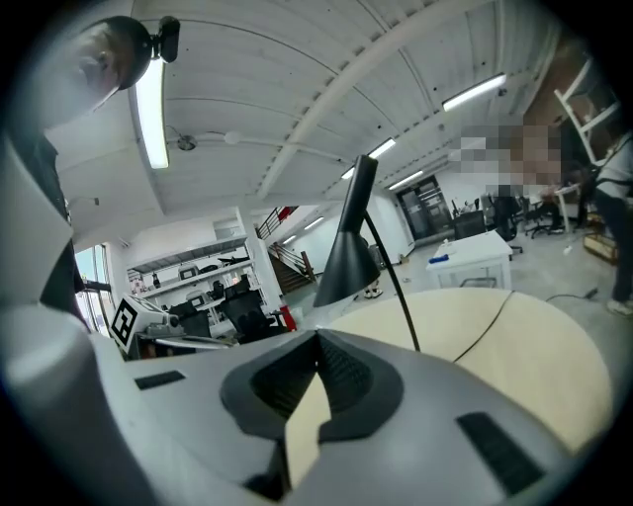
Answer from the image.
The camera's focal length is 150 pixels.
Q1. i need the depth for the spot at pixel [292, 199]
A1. about 341.4 cm

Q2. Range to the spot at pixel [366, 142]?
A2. about 228.7 cm

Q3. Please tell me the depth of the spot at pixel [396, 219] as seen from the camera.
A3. about 455.2 cm

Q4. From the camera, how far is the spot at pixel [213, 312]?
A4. about 231.5 cm

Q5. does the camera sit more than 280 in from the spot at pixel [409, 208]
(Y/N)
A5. N

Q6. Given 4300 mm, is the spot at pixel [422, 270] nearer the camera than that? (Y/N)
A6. Y

